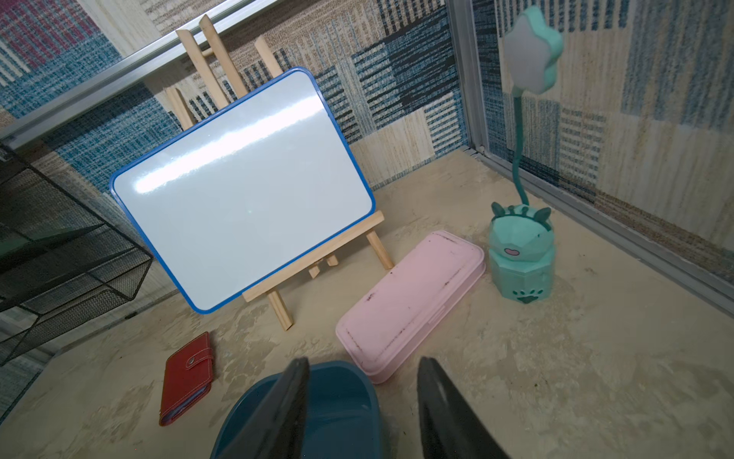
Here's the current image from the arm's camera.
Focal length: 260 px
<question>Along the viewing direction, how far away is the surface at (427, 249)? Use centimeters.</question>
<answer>It's about 36.3 centimeters away.</answer>
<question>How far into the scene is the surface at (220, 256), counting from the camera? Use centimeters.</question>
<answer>Estimated at 36.3 centimeters.</answer>
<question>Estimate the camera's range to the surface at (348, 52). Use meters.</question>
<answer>Close to 0.496 meters.</answer>
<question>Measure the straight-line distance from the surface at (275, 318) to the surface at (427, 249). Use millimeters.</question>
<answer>They're about 273 millimeters apart.</answer>
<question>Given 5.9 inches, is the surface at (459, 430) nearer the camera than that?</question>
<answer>yes</answer>
